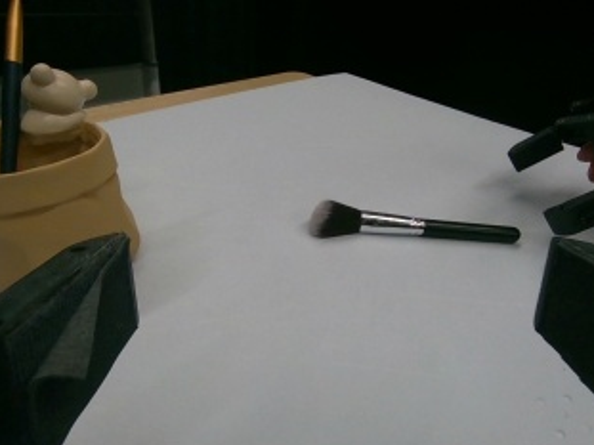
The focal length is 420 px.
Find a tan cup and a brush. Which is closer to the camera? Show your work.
Tan cup: pixel (21, 214), depth ≈ 18.2 cm
Brush: pixel (337, 220), depth ≈ 28.6 cm
Comparison: 18.2 < 28.6
Closer: tan cup
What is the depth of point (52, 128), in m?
0.212
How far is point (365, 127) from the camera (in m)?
0.474
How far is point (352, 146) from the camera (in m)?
0.426
